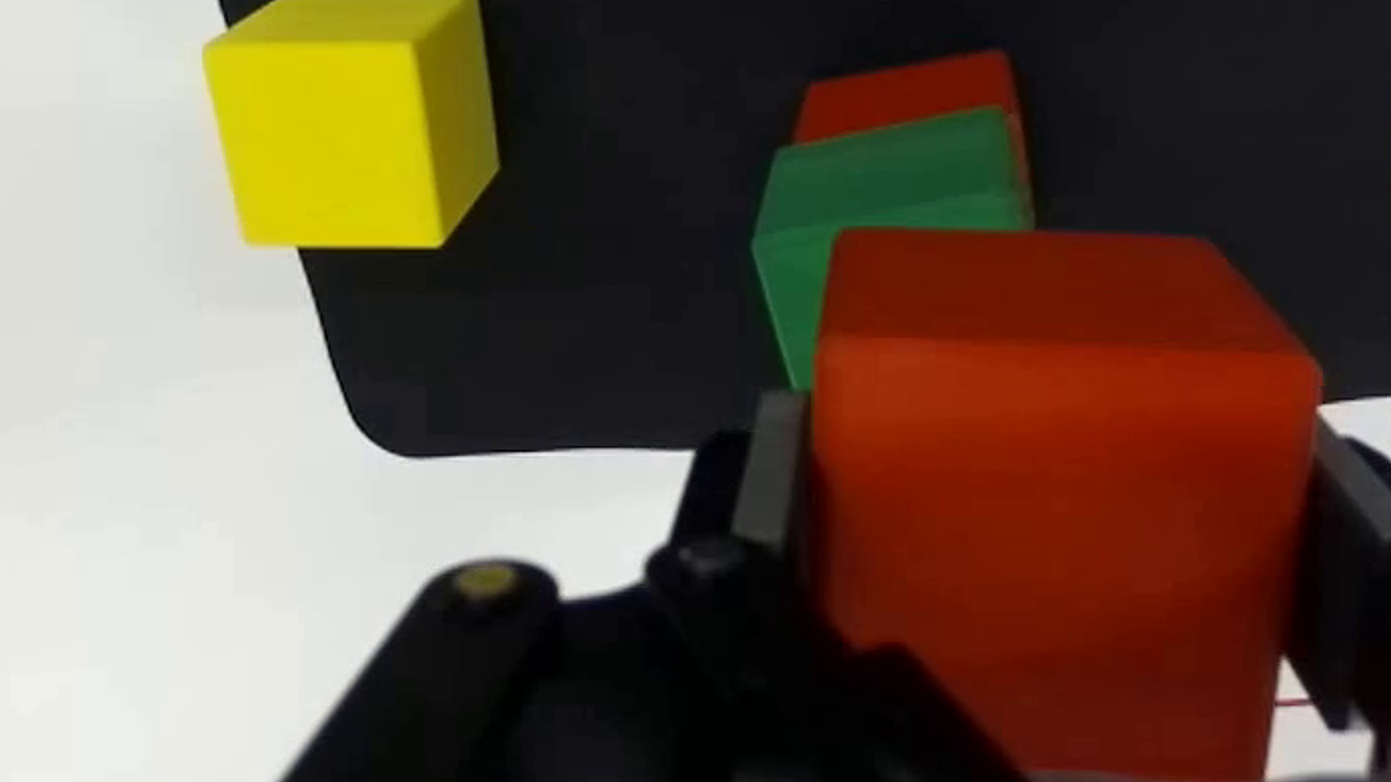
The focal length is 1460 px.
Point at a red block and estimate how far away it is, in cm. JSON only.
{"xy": [1067, 383], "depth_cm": 15.0}
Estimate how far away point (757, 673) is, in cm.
11.0
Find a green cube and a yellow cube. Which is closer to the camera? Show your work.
Green cube: at (925, 173), depth: about 27.6 cm
Yellow cube: at (347, 73), depth: about 31.3 cm
Comparison: 27.6 < 31.3
Closer to the camera: green cube
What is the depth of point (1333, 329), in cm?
37.9
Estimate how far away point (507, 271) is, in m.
0.39
